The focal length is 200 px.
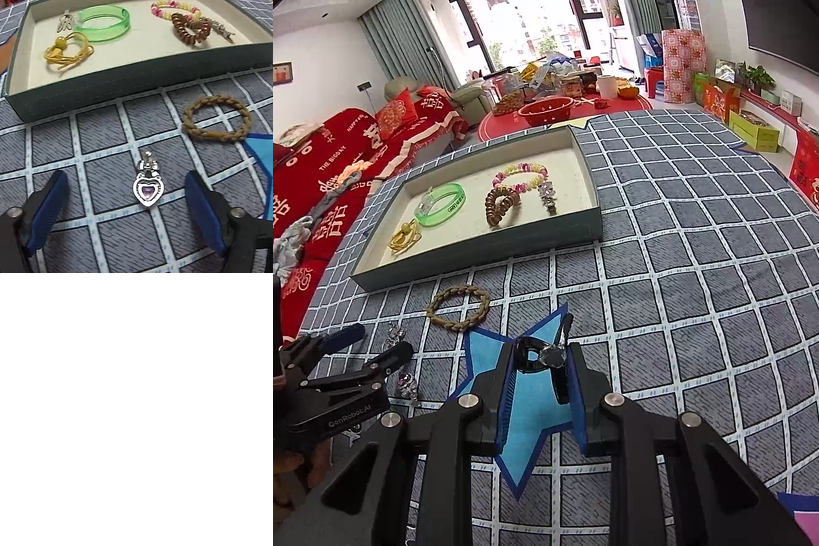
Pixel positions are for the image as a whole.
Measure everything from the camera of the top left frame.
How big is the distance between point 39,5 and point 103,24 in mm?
117

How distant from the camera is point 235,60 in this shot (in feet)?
0.53

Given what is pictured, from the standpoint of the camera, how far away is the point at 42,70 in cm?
17.5

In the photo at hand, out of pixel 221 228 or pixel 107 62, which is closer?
pixel 221 228

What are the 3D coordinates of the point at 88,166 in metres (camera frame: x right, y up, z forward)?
(-0.032, -0.020, 0.129)

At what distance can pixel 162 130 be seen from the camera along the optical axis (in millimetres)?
143

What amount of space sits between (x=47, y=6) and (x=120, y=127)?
9.25 inches

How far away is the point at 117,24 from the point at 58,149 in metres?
0.15

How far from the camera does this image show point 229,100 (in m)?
0.15

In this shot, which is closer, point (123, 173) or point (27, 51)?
point (123, 173)

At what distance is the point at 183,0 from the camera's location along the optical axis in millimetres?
267

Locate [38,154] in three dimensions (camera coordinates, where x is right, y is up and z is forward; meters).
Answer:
(-0.072, -0.014, 0.132)

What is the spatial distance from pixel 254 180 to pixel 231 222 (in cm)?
6.7

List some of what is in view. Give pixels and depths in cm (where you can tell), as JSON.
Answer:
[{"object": "silver heart pendant", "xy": [148, 186], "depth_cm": 12.0}, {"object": "silver clip", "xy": [217, 28], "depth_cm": 20.9}, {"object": "green-grey tray", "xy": [146, 66], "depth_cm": 13.5}, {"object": "tan braided bracelet", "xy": [215, 120]}, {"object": "brown coil", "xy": [189, 30]}, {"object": "yellow cord bracelet", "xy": [66, 52]}]

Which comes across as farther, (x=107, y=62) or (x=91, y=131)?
(x=107, y=62)

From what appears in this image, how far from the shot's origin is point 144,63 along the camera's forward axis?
0.13m

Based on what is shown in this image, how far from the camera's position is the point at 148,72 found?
0.14 m

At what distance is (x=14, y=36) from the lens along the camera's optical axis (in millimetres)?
220
